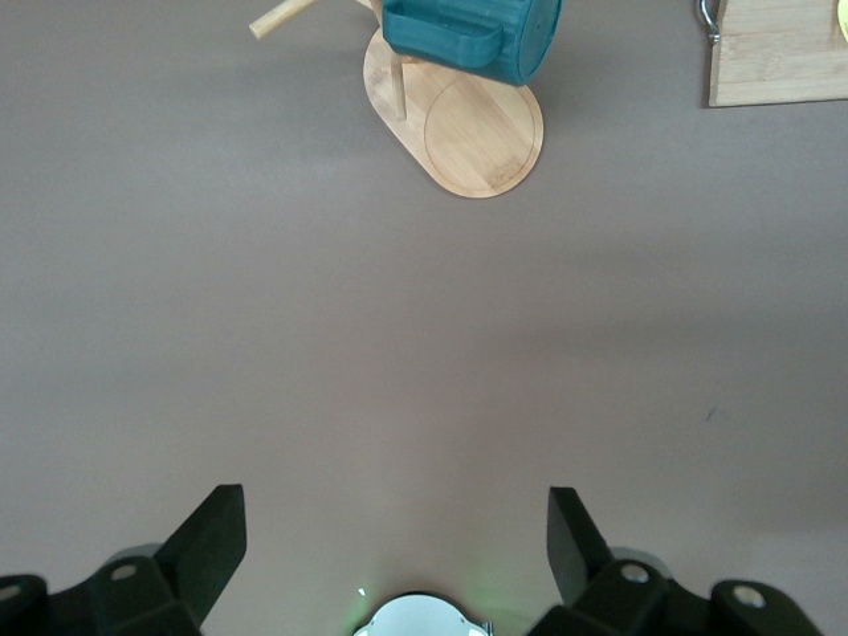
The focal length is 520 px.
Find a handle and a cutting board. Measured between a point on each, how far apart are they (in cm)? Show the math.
Handle: pixel (467, 45), depth ≈ 30.2 cm
Cutting board: pixel (782, 52), depth ≈ 52.2 cm
Gap in the image plane ≈ 35.8 cm
Depth gap = 52.2 - 30.2 = 22.0 cm
Distance = √(gap in the image plane² + depth gap²) = √(35.8² + 22.0²) = 42.0 cm
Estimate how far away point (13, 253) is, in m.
0.61
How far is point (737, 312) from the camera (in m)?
0.60
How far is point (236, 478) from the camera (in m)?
0.68
